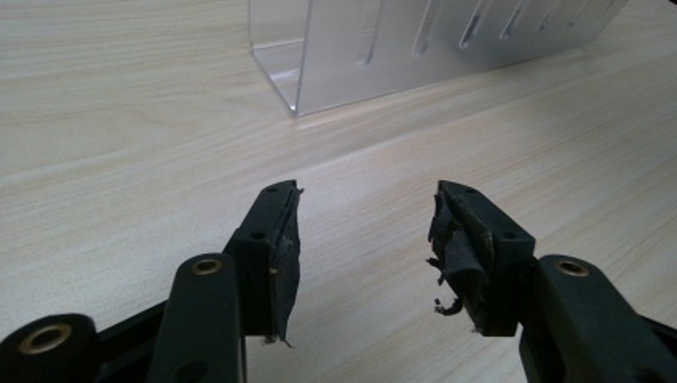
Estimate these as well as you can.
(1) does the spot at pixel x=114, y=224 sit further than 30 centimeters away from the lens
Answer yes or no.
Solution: No
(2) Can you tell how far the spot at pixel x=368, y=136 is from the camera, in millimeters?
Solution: Along the camera's viewing axis, the spot at pixel x=368, y=136 is 195 millimeters out.
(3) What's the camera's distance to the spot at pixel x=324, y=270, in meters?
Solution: The spot at pixel x=324, y=270 is at a depth of 0.145 meters.
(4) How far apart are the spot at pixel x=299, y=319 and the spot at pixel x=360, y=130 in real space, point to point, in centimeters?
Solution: distance from the spot at pixel x=299, y=319 to the spot at pixel x=360, y=130 is roughly 10.9 centimeters
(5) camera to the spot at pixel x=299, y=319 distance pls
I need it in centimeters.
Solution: The spot at pixel x=299, y=319 lies at roughly 13.1 centimeters from the camera.
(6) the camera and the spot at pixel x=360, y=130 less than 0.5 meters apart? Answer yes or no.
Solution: Yes
